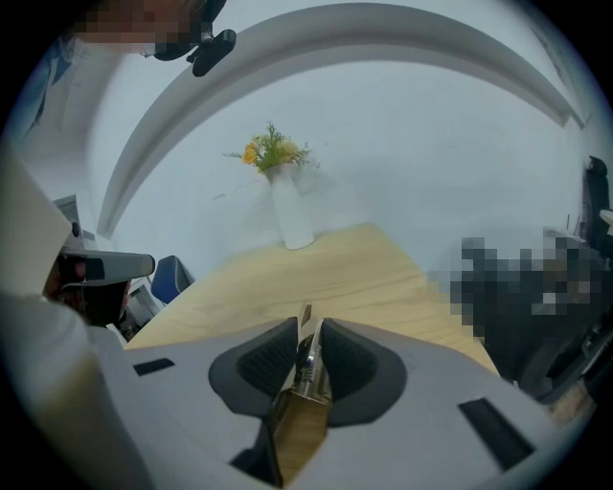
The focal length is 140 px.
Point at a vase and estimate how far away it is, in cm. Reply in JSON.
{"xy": [297, 230], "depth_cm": 42.9}
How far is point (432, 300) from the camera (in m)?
0.14
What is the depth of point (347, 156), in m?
0.45
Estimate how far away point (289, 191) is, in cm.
39.8
